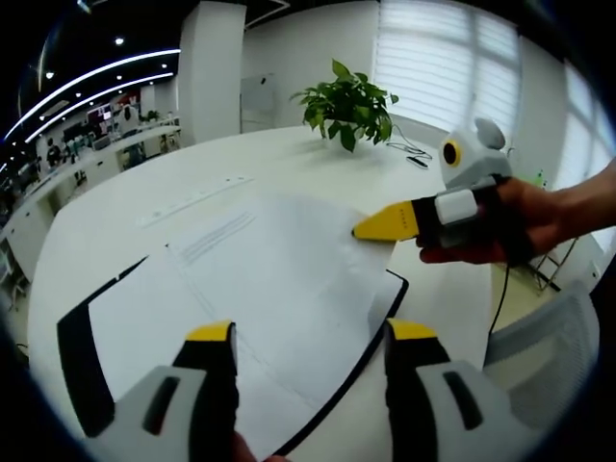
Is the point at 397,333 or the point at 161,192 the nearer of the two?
the point at 397,333

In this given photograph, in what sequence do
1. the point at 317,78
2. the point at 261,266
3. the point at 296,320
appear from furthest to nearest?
1. the point at 317,78
2. the point at 261,266
3. the point at 296,320

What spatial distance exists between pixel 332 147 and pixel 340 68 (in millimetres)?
349

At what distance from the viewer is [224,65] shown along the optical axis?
1.827 meters

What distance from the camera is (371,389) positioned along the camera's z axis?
0.469 ft

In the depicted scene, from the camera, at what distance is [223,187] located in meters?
0.448

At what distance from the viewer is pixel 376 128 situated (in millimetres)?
730

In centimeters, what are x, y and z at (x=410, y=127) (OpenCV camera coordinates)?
(111.0, -114.9, 184.6)

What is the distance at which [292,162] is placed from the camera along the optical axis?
0.616 metres

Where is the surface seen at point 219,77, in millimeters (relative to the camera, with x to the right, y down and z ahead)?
(-1185, -2012, 1895)

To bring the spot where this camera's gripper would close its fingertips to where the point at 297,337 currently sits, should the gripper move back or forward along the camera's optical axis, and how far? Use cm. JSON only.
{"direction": "forward", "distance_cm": 6.4}

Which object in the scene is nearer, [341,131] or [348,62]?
[341,131]

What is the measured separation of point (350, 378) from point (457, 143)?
251 mm

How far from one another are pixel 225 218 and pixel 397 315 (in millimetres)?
302

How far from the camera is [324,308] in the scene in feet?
0.680

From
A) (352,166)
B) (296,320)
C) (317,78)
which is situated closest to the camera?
(296,320)

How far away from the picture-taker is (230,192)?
0.425m

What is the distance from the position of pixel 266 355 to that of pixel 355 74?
3.025 ft

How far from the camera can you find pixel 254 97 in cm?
272.1

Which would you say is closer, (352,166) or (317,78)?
(352,166)

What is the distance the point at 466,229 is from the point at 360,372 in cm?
16.0

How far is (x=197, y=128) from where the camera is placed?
6.869 feet

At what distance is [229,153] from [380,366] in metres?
0.773

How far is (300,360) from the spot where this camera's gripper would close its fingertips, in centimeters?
7.6

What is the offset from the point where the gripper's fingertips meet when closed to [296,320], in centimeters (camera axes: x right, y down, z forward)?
(-1.7, 3.3, 7.9)

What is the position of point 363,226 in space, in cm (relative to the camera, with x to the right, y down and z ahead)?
(3.8, -0.3, 14.3)

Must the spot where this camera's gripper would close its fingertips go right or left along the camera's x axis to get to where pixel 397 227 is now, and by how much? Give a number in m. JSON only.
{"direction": "right", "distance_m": 0.057}
